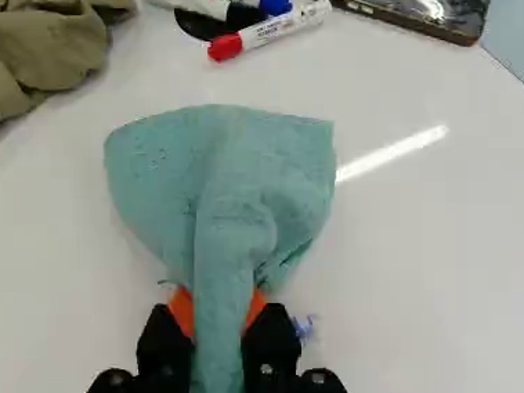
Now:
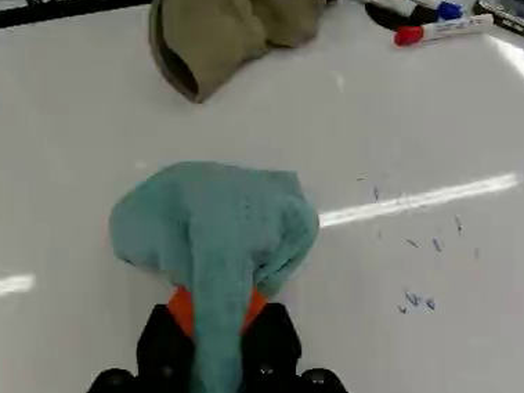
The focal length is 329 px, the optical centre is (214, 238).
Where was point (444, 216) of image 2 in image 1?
hidden
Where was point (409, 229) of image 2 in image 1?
hidden
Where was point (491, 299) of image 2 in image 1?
out of view
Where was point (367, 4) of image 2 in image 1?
[174, 10]
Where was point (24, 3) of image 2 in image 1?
out of view
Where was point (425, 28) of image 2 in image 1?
[242, 35]
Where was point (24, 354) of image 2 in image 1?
out of view
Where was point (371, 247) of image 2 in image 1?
out of view
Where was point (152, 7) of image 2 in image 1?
out of view
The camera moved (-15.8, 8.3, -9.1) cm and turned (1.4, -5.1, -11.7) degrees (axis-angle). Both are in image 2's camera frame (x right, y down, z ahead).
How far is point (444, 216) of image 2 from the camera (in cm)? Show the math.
Same point in image 1: hidden, so can't triangulate
Estimated depth ≈ 29.0 cm
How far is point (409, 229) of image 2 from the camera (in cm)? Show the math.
Same point in image 1: hidden, so can't triangulate
Estimated depth ≈ 28.5 cm
